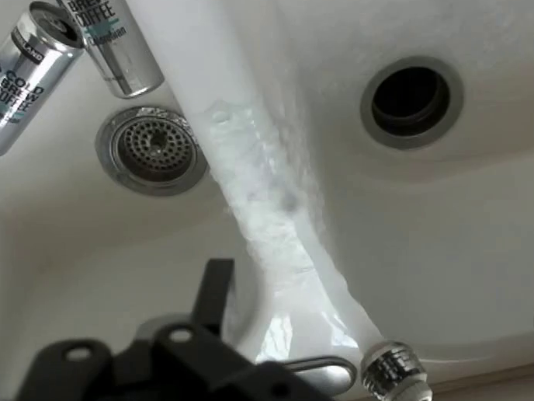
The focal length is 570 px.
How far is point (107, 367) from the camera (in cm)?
10.7
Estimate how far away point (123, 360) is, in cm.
11.5
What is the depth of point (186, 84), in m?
0.352
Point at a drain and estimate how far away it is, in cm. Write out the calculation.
Pixel: (150, 153)
Edge pixels: (128, 110), (169, 195)
Size in pixels = sqrt((169 - 128)^2 + (195 - 110)^2) = 94 px
Real size: about 10.8 cm
Distance = focal length * real size / size in pixels = 570 * 10.8 / 94 = 65.5 cm
